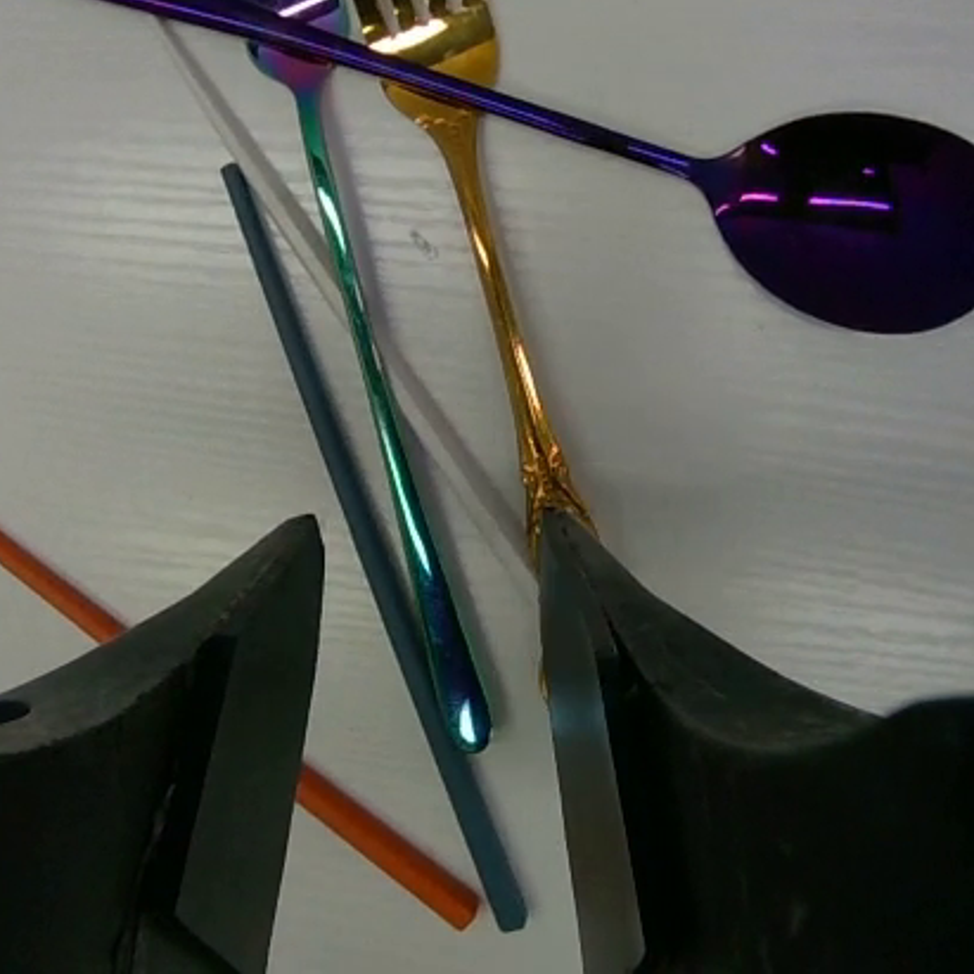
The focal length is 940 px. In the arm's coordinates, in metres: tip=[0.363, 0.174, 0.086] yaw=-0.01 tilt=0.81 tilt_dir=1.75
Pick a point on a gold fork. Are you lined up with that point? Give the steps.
Gold fork: pixel (453, 39)
Where the gripper would land if lowered straight down: (491, 477)
Offset right in the image ≈ -0.006 m
Offset up in the image ≈ 0.092 m
Image right, in the arm's axes = (cos(yaw), sin(yaw)) = (cos(-0.01), sin(-0.01)) = (1.000, -0.010)
Image up, in the arm's axes = (-sin(yaw), cos(yaw)) = (0.010, 1.000)
Move = offset right * image right + offset up * image up = -0.006 * (1.000, -0.010) + 0.092 * (0.010, 1.000) = (-0.005, 0.092) m
Goal = tip + move = (0.363, 0.174) + (-0.005, 0.092) = (0.358, 0.266) m
Length of the move = sqrt((-0.005)^2 + 0.092^2) = 0.092 m
Lined up (within 0.02 m)? 0.092 >= 0.02, so no
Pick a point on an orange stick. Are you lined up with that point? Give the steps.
Orange stick: pixel (387, 849)
Where the gripper would land if lowered straight down: (491, 477)
Offset right in the image ≈ -0.026 m
Offset up in the image ≈ -0.090 m
Image right, in the arm's axes = (cos(yaw), sin(yaw)) = (cos(-0.01), sin(-0.01)) = (1.000, -0.010)
Image up, in the arm's axes = (-sin(yaw), cos(yaw)) = (0.010, 1.000)
Move = offset right * image right + offset up * image up = -0.026 * (1.000, -0.010) + (-0.090) * (0.010, 1.000) = (-0.027, -0.090) m
Goal = tip + move = (0.363, 0.174) + (-0.027, -0.090) = (0.336, 0.084) m
Length of the move = sqrt((-0.027)^2 + (-0.090)^2) = 0.094 m
Lined up (within 0.02 m)? 0.094 >= 0.02, so no
